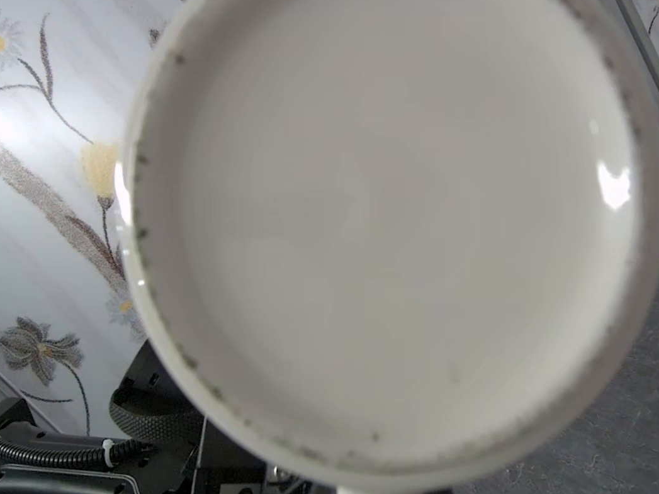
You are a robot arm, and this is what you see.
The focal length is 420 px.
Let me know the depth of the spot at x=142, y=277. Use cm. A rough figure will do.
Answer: 6 cm
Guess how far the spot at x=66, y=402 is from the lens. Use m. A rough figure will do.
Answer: 0.70 m
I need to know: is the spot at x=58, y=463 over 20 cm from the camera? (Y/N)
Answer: Y
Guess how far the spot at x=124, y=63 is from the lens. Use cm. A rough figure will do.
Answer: 60 cm
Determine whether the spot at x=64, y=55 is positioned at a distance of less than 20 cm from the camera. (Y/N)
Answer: N
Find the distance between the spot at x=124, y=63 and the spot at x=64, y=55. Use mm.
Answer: 71 mm
